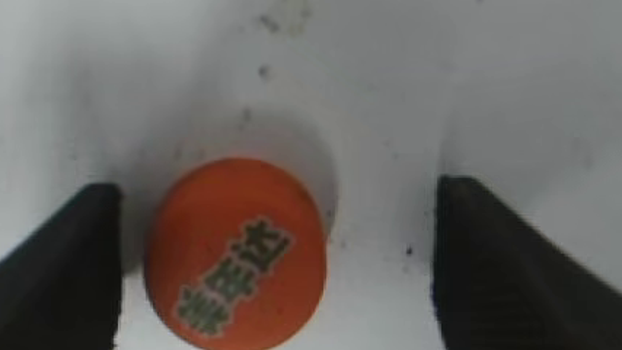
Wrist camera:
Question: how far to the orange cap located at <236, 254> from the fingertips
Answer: 2.0 centimetres

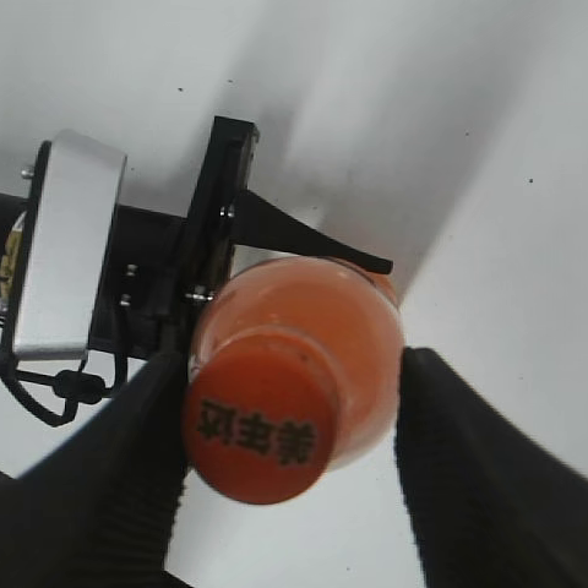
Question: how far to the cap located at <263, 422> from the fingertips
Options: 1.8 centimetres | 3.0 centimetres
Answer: 1.8 centimetres

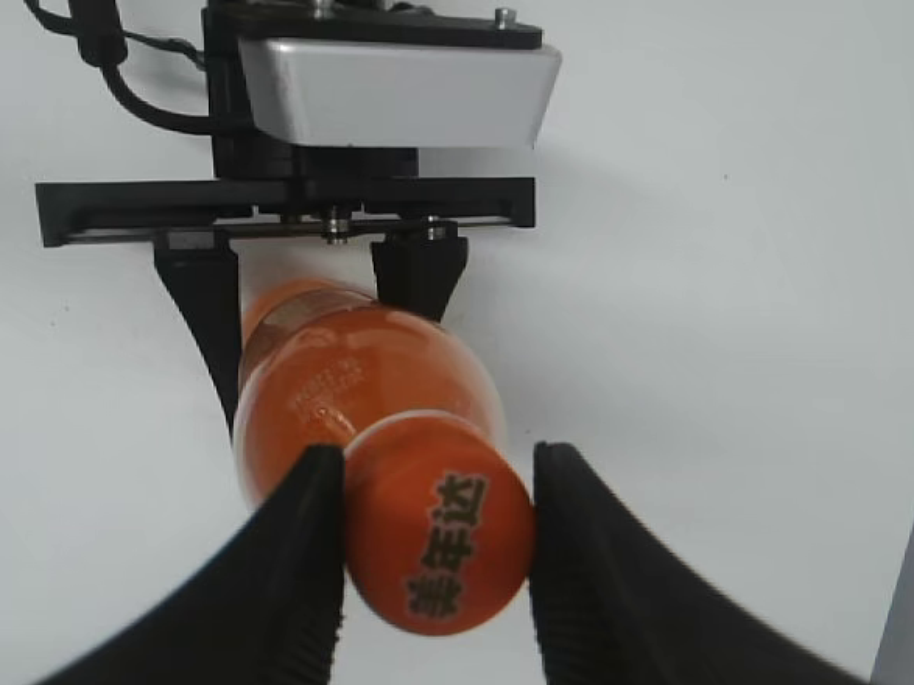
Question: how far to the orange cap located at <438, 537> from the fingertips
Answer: 1.2 centimetres

